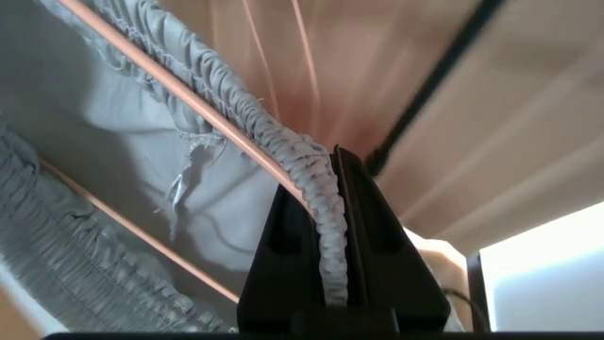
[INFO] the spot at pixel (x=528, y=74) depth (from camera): 53.3 centimeters
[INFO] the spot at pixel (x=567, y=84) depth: 54.3 centimeters
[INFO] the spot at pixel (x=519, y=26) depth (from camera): 46.3 centimeters
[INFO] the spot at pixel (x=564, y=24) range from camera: 45.3 centimeters
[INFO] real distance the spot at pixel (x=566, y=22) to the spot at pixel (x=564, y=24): 0.3 centimeters
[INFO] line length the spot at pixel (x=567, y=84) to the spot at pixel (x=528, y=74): 8.1 centimeters
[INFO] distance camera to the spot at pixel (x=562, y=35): 46.8 centimeters
